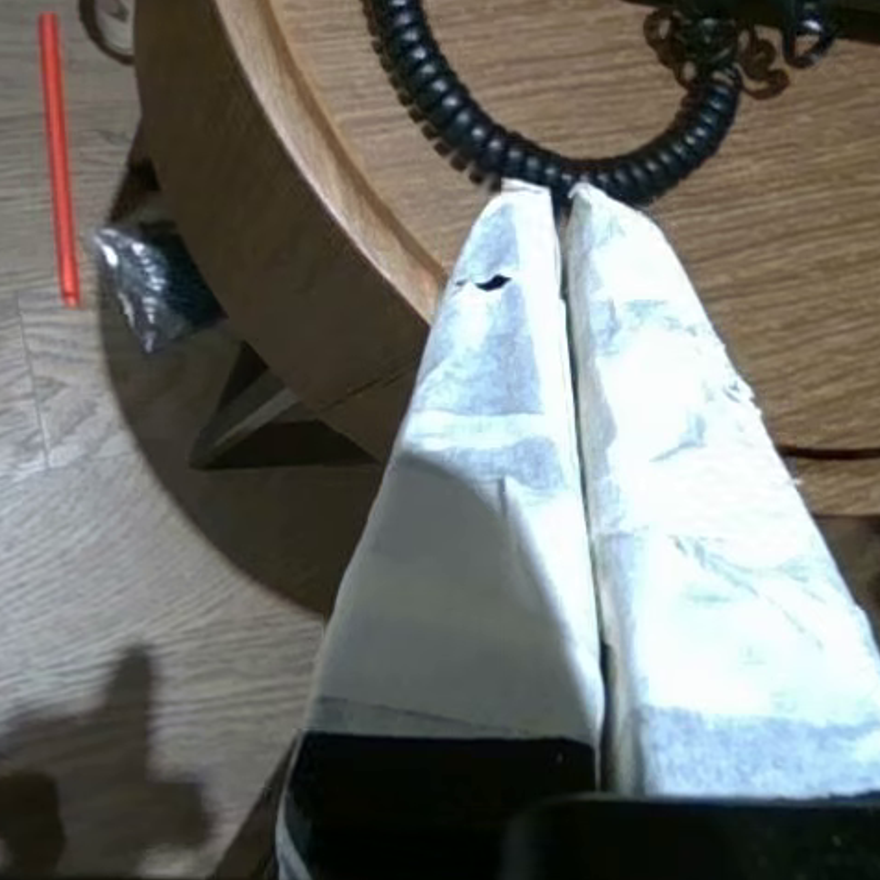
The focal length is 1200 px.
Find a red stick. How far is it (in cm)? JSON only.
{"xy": [50, 36], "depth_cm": 93.4}
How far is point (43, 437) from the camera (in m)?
0.860
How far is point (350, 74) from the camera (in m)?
0.345
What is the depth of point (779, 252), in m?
0.383
